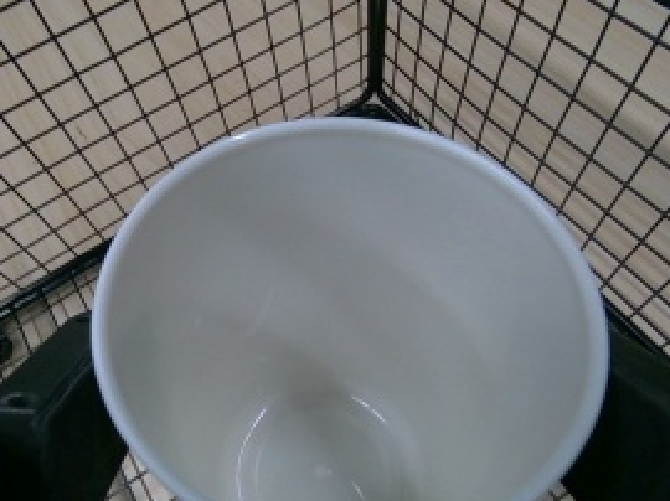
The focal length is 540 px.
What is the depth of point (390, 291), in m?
0.10
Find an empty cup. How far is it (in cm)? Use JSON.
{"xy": [346, 333], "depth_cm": 11.4}
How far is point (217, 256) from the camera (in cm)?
9.0
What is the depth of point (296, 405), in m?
0.13
